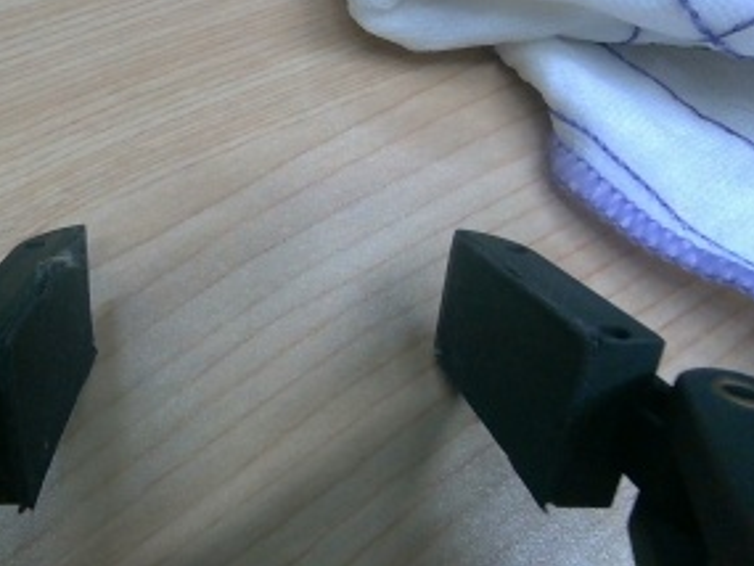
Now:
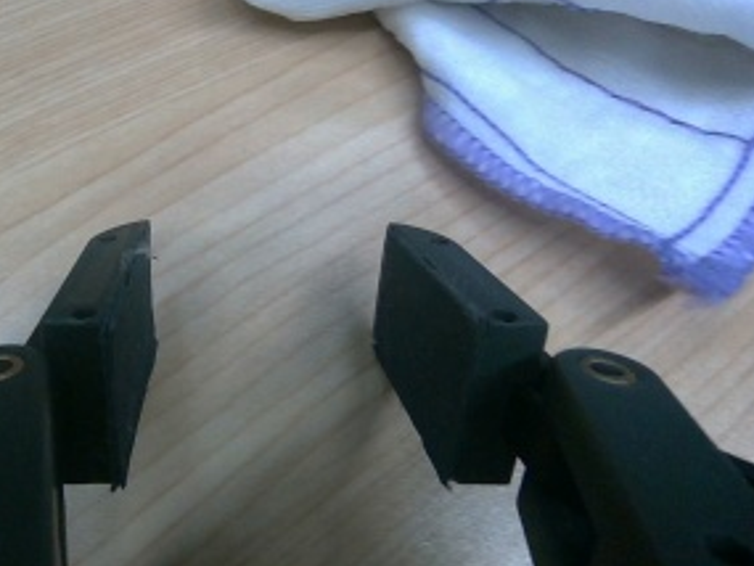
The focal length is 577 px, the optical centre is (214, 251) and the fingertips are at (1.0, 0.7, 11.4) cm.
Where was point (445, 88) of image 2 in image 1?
[582, 133]
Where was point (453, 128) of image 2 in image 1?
[591, 177]
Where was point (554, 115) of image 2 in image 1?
[702, 168]
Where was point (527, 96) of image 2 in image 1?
[673, 147]
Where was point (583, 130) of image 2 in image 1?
[735, 187]
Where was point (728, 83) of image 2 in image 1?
out of view
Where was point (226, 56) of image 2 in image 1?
[336, 84]
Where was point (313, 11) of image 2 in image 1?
[434, 42]
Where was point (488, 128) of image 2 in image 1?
[631, 179]
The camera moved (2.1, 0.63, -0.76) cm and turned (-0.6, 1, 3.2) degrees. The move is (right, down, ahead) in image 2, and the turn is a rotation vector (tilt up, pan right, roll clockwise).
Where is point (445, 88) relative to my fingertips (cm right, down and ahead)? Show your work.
Match in image 1: (582, 133)
Lens distortion: small
Corrected for the turn = (582, 133) rotated by (0.6, -1, -3.2) degrees = (562, 108)
Shift in x = 562 − 445 = 117 px
Pixels from centre = 562 − 214 = 348 px
Depth = (focal length × move right − pixels from centre × move ahead) ÷ shift = (577 × 2.1 − 348 × (-0.76)) ÷ 117 = (1211.7 − (-264.48)) ÷ 117 = 1476.18 ÷ 117 = 12.6 cm
Right of the camera = (x − centre x) × depth ÷ focal length = (445 − 214) × 12.6 ÷ 577 = 5.0 cm
Down from the camera = (y − centre y) × depth ÷ focal length = (88 − 251) × 12.6 ÷ 577 = -3.6 cm
From the fingertips = (right, down, depth) − fingertips = (5.0, -3.6, 12.6) − (1.0, 0.7, 11.4) = (4.0, -4.3, 1.2) cm
Would the fingertips close on that exact spot? no
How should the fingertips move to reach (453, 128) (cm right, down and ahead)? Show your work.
Match in image 1: (591, 177)
Lens distortion: small
Corrected for the turn = (591, 177) rotated by (0.6, -1, -3.2) degrees = (573, 151)
Shift in x = 573 − 453 = 120 px
Pixels from centre = 573 − 214 = 359 px
Depth = (focal length × move right − pixels from centre × move ahead) ÷ shift = (577 × 2.1 − 359 × (-0.76)) ÷ 120 = (1211.7 − (-272.84)) ÷ 120 = 1484.54 ÷ 120 = 12.4 cm
Right of the camera = (x − centre x) × depth ÷ focal length = (453 − 214) × 12.4 ÷ 577 = 5.1 cm
Down from the camera = (y − centre y) × depth ÷ focal length = (128 − 251) × 12.4 ÷ 577 = -2.6 cm
From the fingertips = (right, down, depth) − fingertips = (5.1, -2.6, 12.4) − (1.0, 0.7, 11.4) = (4.1, -3.3, 1.0) cm
Would the fingertips close on that exact spot? no
